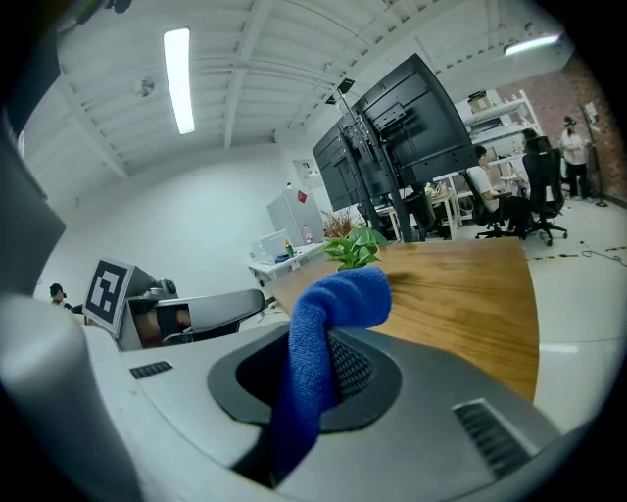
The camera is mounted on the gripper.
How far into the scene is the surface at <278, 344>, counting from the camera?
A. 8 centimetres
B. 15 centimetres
A.
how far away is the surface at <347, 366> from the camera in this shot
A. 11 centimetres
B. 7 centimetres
B.
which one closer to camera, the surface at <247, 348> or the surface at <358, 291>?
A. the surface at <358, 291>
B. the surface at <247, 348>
B.
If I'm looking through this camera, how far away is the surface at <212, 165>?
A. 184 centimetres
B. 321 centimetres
A.
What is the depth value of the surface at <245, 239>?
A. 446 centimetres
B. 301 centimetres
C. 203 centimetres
C.
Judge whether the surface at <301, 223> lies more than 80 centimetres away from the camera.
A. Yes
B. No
A.
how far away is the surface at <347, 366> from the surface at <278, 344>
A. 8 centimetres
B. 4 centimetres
B.
